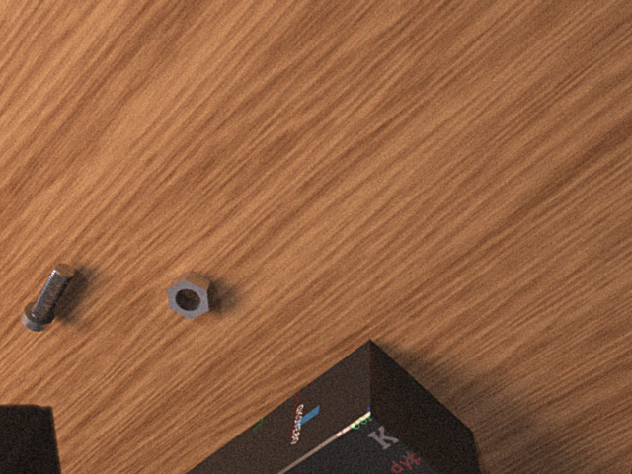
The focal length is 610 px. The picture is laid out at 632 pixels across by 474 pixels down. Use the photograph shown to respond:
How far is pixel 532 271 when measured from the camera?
23.4cm

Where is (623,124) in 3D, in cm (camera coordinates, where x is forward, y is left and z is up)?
(20.6, -10.3, 3.7)

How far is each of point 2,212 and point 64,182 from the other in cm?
3.1

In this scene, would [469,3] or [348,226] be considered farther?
[348,226]

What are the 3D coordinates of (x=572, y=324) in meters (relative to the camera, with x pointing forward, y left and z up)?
(0.243, -0.101, -0.034)

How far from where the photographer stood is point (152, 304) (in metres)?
0.26

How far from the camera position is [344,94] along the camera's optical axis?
0.686ft

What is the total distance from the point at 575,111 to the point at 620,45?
0.02 metres

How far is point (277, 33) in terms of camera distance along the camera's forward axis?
20.2 cm

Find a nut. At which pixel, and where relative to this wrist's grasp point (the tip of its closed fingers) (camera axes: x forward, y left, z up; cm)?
(187, 303), offset (14.9, 5.8, 0.9)

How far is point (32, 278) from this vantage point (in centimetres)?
25.4

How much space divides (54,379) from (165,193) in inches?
4.44

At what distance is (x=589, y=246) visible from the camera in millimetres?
227

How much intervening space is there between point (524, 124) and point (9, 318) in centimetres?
22.3

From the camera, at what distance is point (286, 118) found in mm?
215

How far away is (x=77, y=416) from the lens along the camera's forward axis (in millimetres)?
288

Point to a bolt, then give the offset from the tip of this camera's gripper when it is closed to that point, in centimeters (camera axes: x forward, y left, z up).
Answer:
(46, 299), offset (14.7, 11.4, 1.1)
